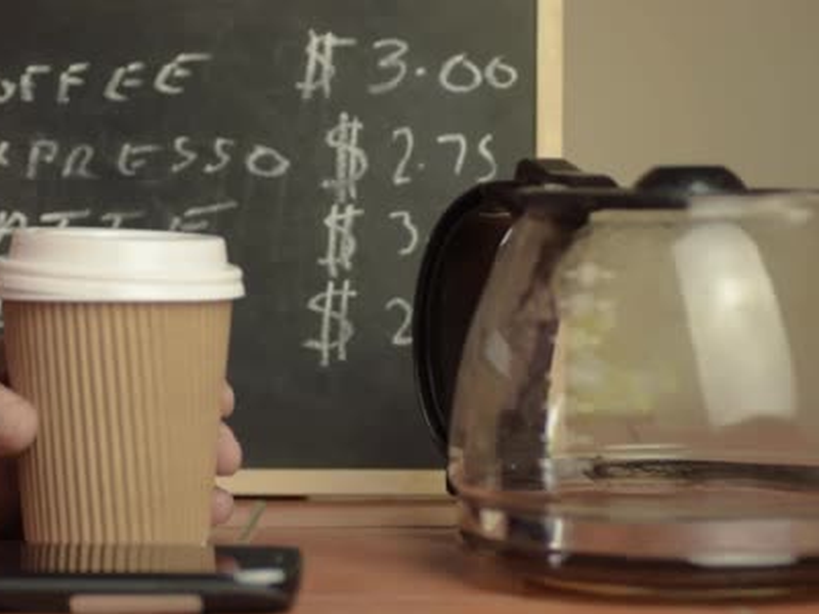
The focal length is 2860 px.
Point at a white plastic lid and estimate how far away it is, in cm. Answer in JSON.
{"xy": [115, 267], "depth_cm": 92.7}
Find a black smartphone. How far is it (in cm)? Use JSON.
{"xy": [97, 578], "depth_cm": 87.4}
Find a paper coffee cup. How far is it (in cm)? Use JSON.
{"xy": [119, 377], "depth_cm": 93.5}
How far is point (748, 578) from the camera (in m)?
0.879
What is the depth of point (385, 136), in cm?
116.1
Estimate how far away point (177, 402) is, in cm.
94.3
